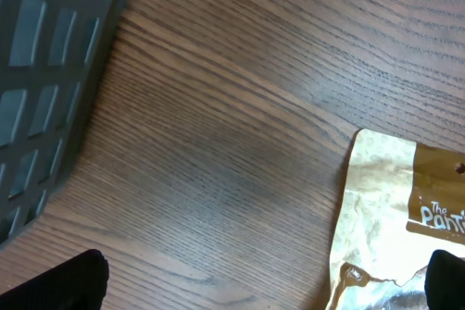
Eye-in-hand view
What's the forward offset of the brown pouch at pixel column 433, row 198 from the fingertips along the tool axis? Tell me briefly. The brown pouch at pixel column 433, row 198: 103 mm.
State the lateral offset of the brown pouch at pixel column 433, row 198 with respect to the gripper tips. Answer in a sentence. It comes to 119 mm right.
